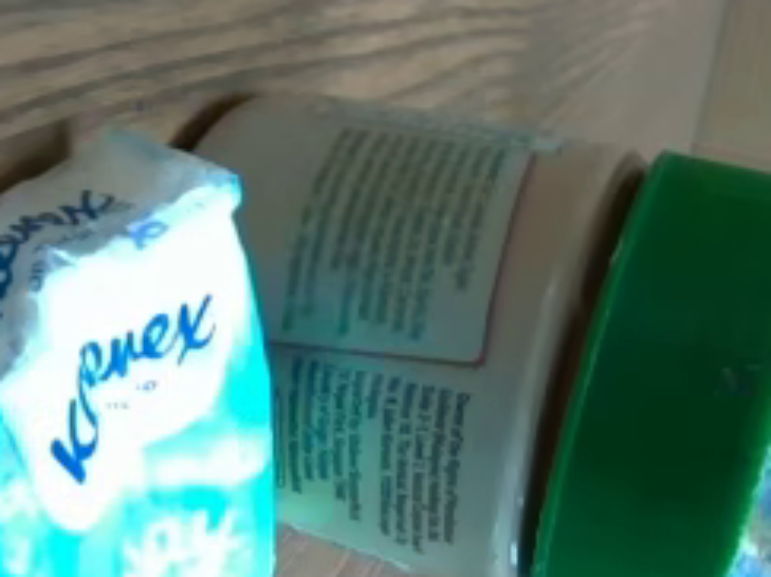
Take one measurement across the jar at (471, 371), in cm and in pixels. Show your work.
Real size ≈ 6.0 cm
Edge pixels: (427, 572), (525, 132)
Size in the image = √((525 - 427)² + (572 - 132)²) = 451 px
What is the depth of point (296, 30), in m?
0.173
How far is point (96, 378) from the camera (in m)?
0.098
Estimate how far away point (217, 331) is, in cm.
11.4
